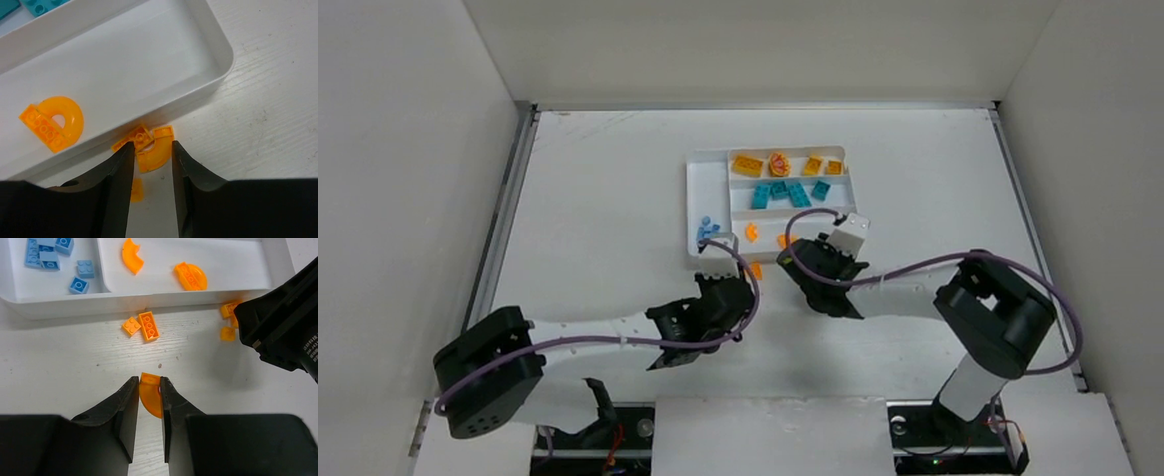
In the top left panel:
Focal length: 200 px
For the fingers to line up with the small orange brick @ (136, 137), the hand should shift 1.2 centimeters to the left.
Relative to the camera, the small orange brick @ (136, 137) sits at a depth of 14.9 centimeters.
